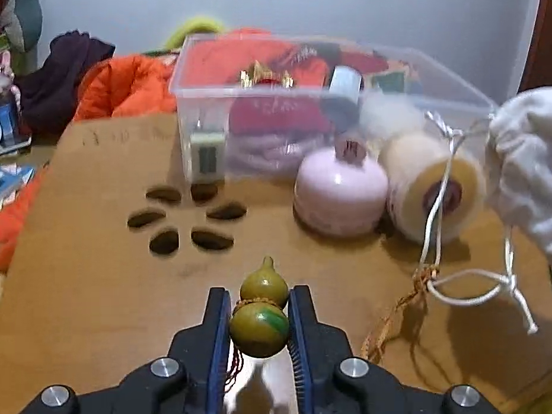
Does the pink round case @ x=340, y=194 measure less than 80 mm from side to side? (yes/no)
Yes.
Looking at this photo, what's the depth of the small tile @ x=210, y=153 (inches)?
9.8 in.
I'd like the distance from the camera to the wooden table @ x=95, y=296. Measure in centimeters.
17.9 cm.
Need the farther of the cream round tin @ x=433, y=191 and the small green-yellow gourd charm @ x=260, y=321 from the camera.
The cream round tin.
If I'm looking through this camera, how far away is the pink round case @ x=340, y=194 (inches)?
8.3 in.
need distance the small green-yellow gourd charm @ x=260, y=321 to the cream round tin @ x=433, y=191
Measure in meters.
0.153 m.
